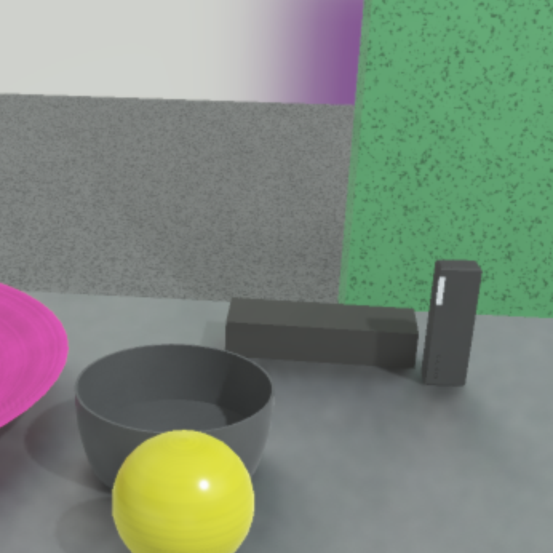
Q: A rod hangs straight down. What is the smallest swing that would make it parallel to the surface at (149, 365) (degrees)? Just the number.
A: 3
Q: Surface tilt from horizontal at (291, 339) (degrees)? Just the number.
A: 90
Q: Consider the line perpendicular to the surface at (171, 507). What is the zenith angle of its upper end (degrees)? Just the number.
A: 62
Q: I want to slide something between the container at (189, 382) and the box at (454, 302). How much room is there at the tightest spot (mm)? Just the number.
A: 86
